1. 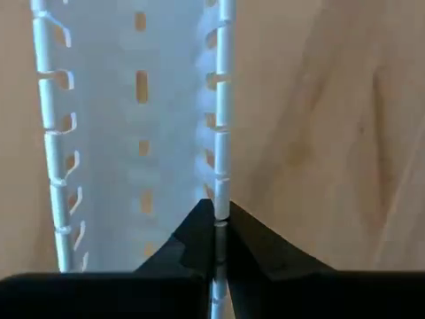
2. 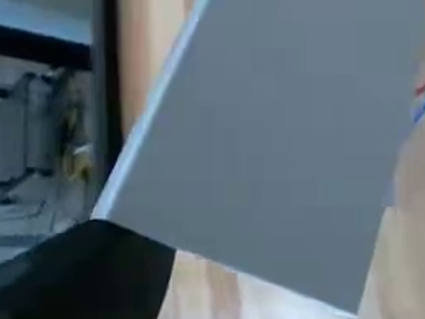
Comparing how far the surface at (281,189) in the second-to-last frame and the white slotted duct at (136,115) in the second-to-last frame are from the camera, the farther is the surface at (281,189) in the second-to-last frame.
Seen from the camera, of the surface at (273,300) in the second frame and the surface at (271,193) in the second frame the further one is the surface at (273,300) in the second frame.
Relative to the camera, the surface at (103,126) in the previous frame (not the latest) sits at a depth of 5.9 in.
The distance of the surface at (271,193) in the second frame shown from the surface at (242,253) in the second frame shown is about 0.4 in.
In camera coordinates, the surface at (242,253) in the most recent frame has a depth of 3.6 in.
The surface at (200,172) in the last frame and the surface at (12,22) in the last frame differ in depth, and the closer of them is the surface at (200,172) in the last frame.
